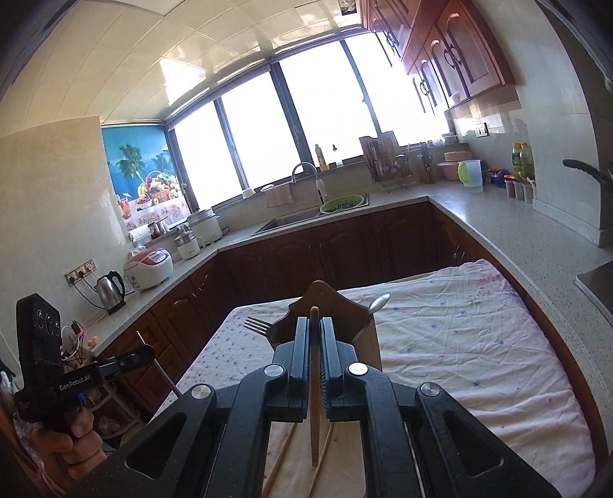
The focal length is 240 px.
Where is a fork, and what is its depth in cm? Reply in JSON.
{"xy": [252, 324], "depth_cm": 33.7}
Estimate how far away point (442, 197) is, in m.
1.03
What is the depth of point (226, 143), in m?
1.98
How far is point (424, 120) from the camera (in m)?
1.47
